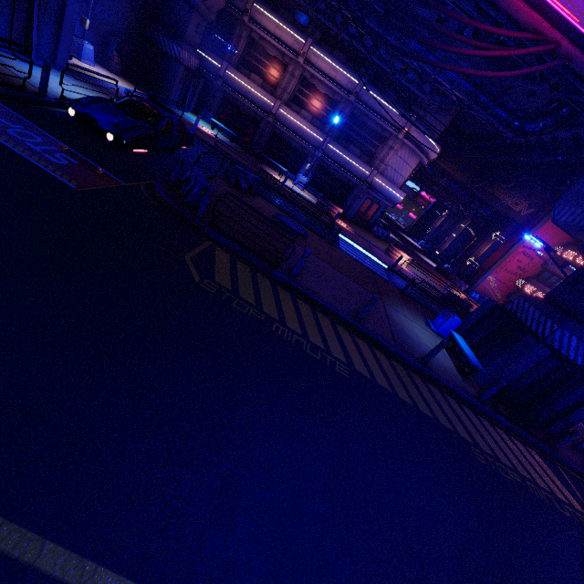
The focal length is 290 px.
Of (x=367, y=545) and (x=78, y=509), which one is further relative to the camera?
(x=367, y=545)

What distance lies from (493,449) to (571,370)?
5.09 meters

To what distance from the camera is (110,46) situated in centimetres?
1861

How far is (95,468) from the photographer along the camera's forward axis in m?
3.22

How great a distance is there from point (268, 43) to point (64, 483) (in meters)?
29.8

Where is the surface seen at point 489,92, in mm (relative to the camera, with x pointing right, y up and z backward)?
(11195, 11298, -16547)

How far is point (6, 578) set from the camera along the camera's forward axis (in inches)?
93.5

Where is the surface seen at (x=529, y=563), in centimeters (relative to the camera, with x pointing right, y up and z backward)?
(476, -544, -585)

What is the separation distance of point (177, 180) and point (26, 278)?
24.5ft

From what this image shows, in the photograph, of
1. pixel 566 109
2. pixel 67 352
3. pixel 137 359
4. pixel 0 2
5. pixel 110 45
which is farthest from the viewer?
pixel 110 45

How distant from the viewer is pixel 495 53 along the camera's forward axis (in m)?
6.85

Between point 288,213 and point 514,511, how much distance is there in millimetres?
15462

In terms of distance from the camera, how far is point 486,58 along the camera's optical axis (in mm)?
15133

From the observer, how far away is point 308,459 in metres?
4.86

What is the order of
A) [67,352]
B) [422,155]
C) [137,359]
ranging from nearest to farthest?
1. [67,352]
2. [137,359]
3. [422,155]

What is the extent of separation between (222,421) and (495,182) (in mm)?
38195

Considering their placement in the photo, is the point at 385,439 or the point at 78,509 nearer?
the point at 78,509

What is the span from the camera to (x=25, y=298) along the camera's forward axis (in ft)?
14.0

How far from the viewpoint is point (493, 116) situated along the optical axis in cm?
1672

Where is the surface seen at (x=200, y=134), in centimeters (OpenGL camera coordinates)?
(-626, 1074, -1992)

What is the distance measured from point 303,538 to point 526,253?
3902 centimetres

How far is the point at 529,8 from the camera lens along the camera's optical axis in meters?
6.34

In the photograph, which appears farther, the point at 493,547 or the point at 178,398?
the point at 493,547
